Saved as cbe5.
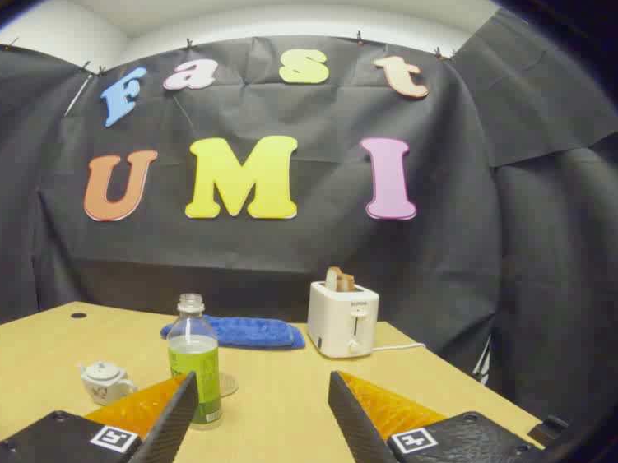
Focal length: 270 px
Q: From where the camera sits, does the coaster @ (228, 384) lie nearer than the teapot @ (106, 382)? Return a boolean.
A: false
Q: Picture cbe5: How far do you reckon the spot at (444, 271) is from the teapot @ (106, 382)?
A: Close to 88.9 centimetres.
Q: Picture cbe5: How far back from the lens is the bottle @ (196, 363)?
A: It's roughly 23.4 centimetres from the lens.
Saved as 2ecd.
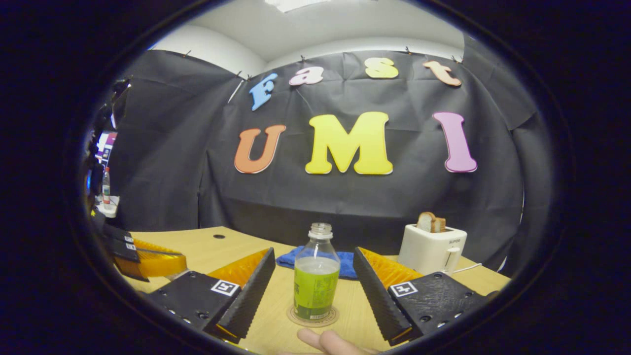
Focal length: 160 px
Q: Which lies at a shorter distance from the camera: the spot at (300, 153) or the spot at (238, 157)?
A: The nearer one is the spot at (300, 153).
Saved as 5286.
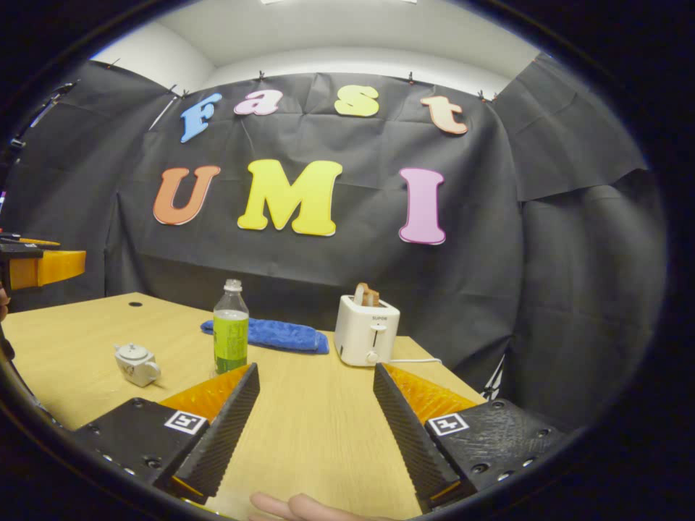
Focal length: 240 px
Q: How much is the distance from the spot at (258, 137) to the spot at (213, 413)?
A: Roughly 104.9 centimetres in a straight line.
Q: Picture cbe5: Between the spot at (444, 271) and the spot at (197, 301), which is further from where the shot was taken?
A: The spot at (444, 271) is further.
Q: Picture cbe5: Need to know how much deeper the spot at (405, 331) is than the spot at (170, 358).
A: Something like 52.2 centimetres.
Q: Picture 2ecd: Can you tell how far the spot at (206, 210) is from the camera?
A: I'd estimate 89.8 centimetres.
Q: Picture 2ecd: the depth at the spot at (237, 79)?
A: It's about 108.4 centimetres away.
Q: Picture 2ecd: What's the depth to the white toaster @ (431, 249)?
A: Estimated at 25.1 centimetres.
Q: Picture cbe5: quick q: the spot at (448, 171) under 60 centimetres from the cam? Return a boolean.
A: false
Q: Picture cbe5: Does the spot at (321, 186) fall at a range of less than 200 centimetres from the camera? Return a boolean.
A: true
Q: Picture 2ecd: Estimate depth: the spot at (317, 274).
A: Roughly 17.7 centimetres from the viewpoint.
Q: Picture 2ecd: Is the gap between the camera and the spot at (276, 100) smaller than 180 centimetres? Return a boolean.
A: true
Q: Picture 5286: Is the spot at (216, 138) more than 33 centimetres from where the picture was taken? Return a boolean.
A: true
